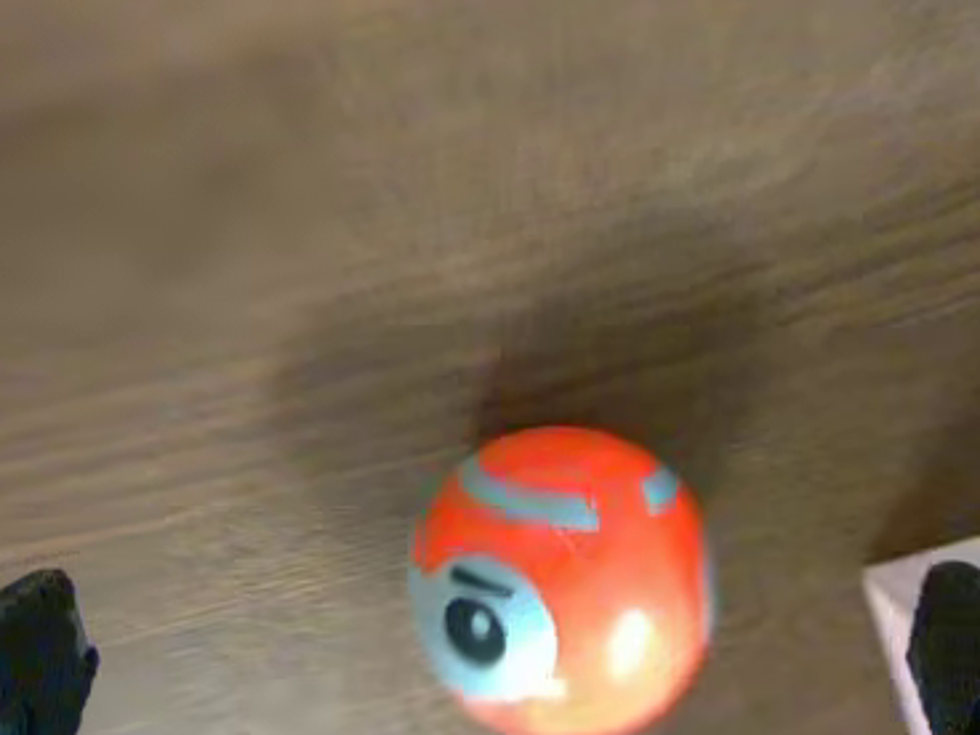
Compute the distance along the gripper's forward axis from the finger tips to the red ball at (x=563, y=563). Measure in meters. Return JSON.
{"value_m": 0.050}
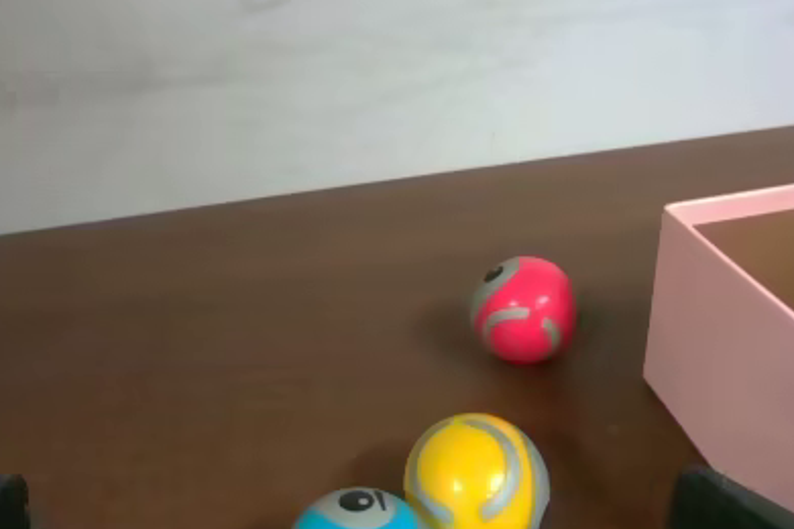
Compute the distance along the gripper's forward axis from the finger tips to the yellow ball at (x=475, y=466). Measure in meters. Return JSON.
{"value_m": 0.121}
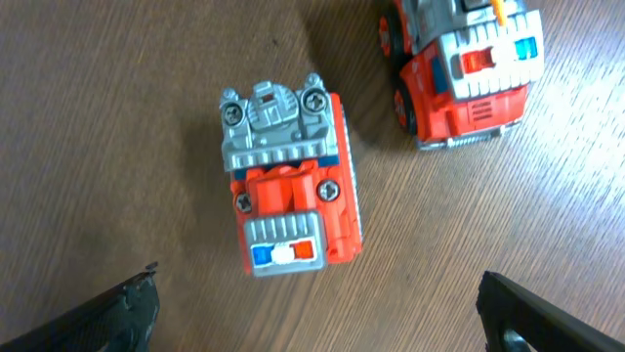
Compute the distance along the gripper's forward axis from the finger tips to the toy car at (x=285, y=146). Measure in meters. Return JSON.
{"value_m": 0.067}
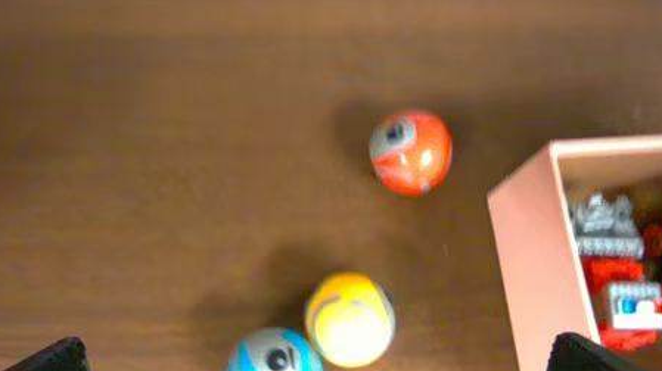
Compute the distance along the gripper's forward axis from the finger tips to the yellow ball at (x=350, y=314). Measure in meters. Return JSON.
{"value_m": 0.156}
